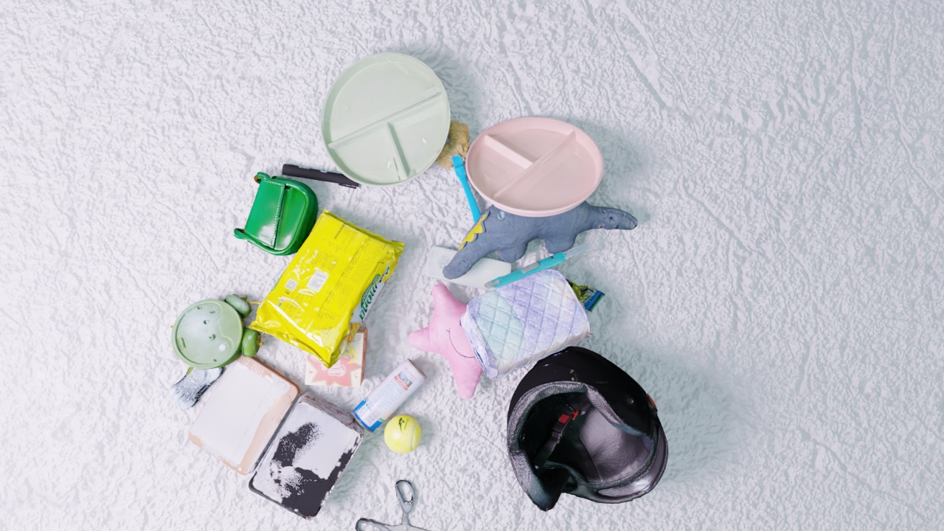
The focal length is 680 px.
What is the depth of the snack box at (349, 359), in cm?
115.4
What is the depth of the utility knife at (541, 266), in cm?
116.8
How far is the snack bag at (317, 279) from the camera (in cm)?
111.0
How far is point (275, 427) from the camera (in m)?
1.104
